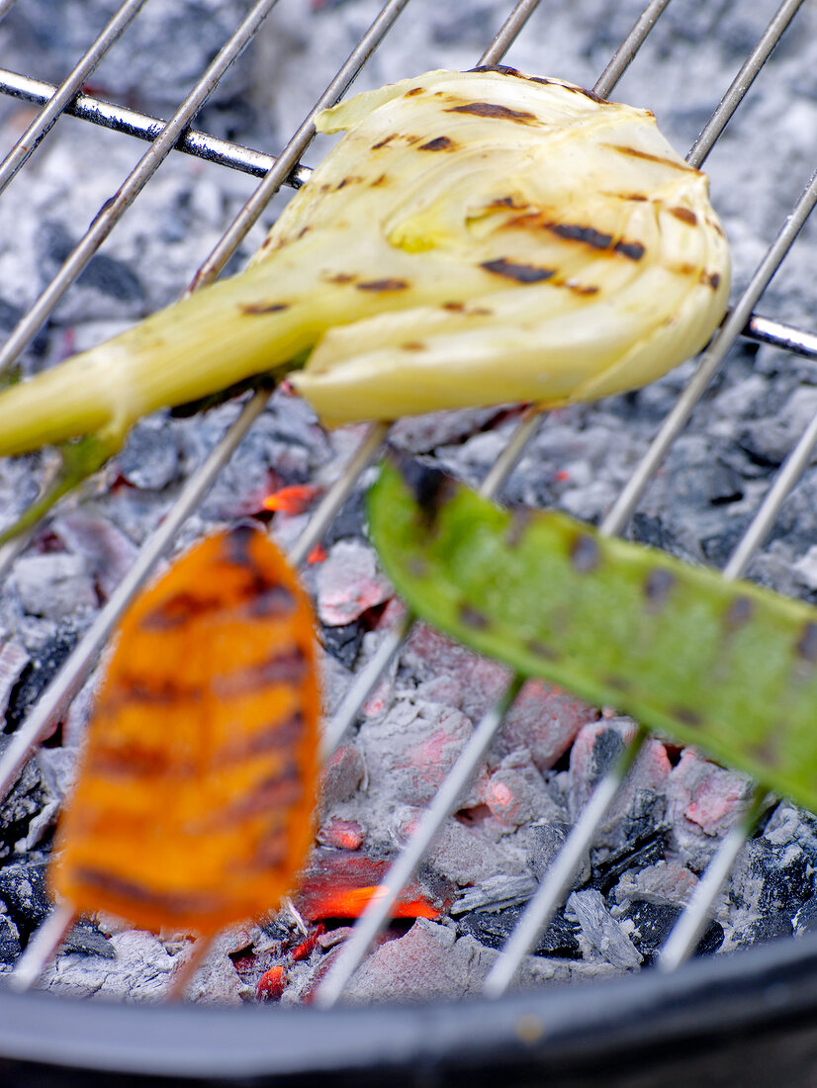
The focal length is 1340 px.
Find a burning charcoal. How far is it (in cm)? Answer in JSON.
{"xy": [358, 885], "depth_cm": 28.0}
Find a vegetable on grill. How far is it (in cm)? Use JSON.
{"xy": [198, 748], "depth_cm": 20.3}
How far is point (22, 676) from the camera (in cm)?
31.4
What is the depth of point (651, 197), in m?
0.25
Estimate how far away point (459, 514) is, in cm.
22.2
